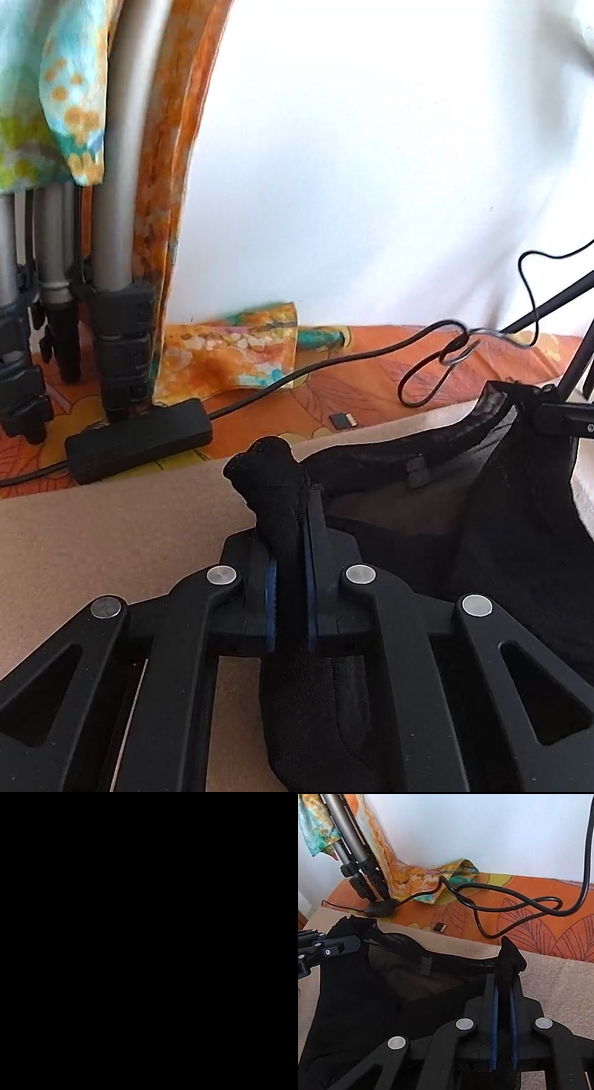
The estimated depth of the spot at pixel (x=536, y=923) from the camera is 18 centimetres.
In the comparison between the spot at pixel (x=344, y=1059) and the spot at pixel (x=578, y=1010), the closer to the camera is the spot at pixel (x=578, y=1010).
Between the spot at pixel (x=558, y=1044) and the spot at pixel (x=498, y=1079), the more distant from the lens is the spot at pixel (x=498, y=1079).
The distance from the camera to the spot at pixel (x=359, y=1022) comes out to 17 centimetres.
